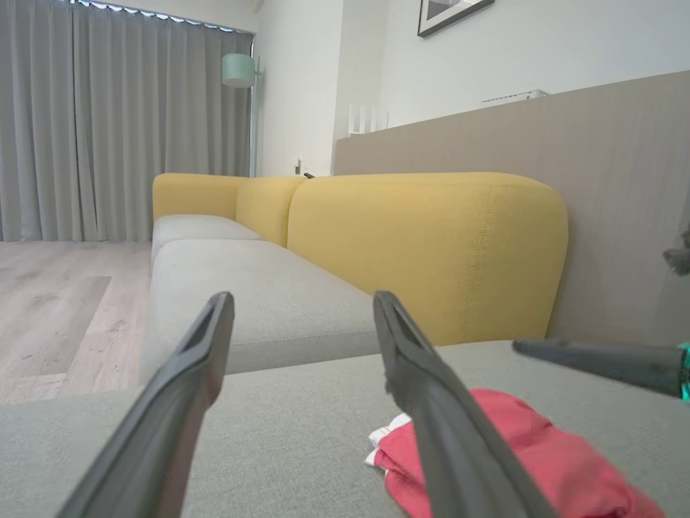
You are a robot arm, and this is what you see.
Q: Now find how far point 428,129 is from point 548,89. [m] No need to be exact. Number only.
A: 0.4
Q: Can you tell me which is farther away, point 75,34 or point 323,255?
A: point 75,34
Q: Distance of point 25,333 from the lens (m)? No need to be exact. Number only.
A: 1.2
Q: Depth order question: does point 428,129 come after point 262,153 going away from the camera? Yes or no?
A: No.
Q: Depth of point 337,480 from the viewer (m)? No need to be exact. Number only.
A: 0.3
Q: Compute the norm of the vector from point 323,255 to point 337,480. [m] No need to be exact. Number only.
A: 1.1
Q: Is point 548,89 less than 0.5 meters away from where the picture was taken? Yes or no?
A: No.
